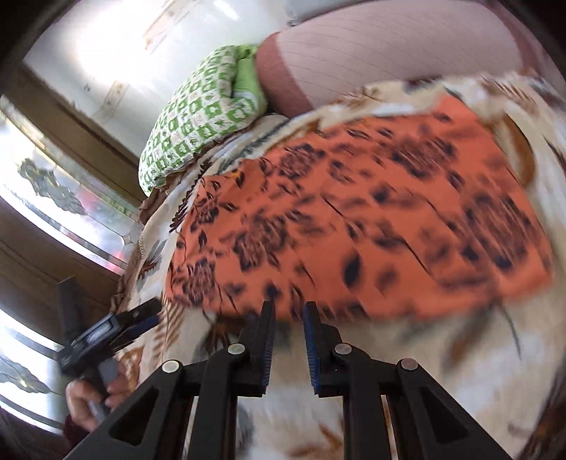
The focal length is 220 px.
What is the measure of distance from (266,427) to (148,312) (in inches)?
7.13

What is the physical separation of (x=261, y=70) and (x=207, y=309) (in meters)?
0.546

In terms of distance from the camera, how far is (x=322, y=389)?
0.214ft

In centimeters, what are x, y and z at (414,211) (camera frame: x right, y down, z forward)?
(11.5, -3.4, 17.0)

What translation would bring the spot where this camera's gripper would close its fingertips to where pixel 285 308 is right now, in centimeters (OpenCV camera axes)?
(-0.3, 1.8, 6.5)

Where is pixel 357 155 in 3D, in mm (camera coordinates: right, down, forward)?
(86, -114, 240)

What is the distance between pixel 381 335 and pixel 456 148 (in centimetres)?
20.7

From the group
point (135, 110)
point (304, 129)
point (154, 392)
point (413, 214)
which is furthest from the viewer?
point (135, 110)

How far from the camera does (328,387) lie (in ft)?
0.213

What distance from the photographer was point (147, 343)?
316 millimetres

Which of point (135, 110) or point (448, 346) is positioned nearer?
point (448, 346)

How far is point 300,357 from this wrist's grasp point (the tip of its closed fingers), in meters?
0.082

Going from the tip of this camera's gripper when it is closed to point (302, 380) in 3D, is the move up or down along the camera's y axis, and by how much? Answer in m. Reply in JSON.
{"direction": "down", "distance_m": 0.079}

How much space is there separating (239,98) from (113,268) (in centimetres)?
91.3

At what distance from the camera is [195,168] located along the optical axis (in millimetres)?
482

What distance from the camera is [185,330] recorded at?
10.79 inches

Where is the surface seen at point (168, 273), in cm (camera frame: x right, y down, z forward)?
(-19.8, 4.1, 32.4)

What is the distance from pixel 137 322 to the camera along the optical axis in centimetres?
19.0

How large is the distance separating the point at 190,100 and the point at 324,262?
0.518 m

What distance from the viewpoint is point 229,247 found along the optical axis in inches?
10.73

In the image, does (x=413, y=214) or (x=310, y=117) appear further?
(x=310, y=117)

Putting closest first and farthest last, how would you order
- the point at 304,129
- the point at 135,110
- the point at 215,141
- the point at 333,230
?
1. the point at 333,230
2. the point at 304,129
3. the point at 215,141
4. the point at 135,110

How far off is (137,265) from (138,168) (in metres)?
0.740

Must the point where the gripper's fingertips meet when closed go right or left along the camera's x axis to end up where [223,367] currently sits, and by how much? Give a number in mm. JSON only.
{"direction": "left", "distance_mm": 23}

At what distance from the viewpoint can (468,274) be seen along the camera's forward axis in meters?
0.119

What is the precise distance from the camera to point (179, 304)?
0.311m
